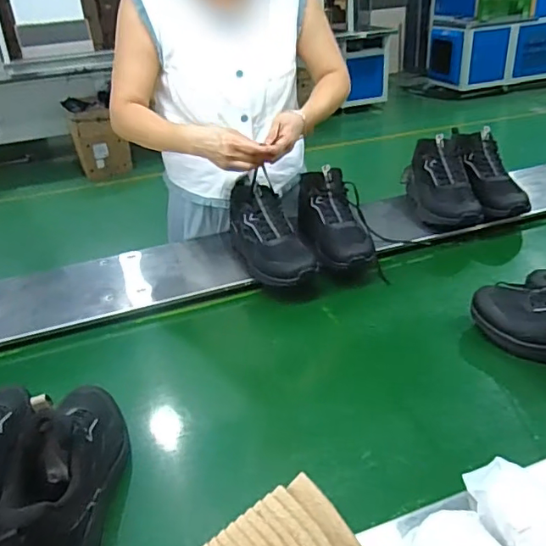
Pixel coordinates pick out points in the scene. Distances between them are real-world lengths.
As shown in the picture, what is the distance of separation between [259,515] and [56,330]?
2.096 feet

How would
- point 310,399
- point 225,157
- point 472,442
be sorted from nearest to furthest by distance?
point 472,442
point 310,399
point 225,157

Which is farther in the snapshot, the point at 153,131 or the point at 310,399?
the point at 153,131

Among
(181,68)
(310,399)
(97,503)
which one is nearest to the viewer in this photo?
(97,503)

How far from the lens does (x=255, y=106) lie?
3.542 feet

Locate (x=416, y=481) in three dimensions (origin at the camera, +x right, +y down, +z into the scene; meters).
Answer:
(0.173, 0.252, 0.642)

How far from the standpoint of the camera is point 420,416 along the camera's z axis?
73.1 cm

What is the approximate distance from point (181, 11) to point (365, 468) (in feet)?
2.816

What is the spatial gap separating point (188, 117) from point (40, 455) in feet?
2.417

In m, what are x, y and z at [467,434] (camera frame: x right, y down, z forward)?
(0.253, 0.210, 0.694)

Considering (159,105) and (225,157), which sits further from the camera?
(159,105)

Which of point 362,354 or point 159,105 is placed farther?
point 159,105

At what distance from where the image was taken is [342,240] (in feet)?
3.436

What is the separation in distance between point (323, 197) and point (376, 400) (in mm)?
453

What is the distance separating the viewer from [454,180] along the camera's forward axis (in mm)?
1162

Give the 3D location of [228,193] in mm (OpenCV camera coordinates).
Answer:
(-95, -169, 1138)

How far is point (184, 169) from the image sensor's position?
1.143 metres

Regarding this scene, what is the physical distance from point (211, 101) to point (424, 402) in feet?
2.329

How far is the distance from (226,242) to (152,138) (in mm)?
296

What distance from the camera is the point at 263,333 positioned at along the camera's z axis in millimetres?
949

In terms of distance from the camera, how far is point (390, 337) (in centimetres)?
88.6

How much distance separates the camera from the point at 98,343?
0.932 metres

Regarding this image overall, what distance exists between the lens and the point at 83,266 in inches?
44.93
